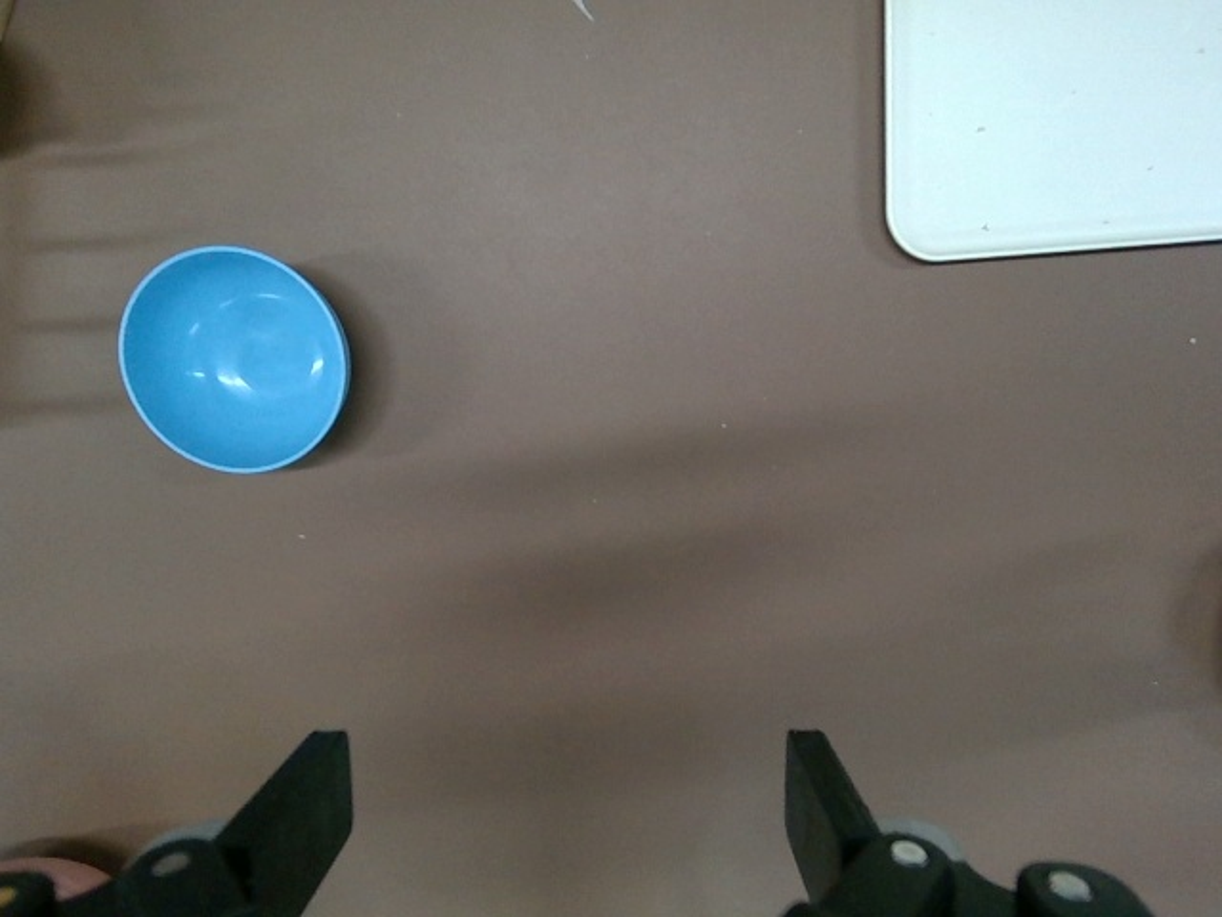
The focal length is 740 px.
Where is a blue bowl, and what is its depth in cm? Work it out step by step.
Location: (231, 344)
Edge pixels: (157, 434), (308, 283)
Span in pixels = √((308 - 157)² + (434 - 283)²) = 214 px
Actual span ≈ 13.1 cm
Depth = focal length · actual span / span in pixels = 740 · 13.1 / 214 = 45.3 cm
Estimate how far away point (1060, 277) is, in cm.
48.2
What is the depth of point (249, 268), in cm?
43.9
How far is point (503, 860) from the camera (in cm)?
56.6
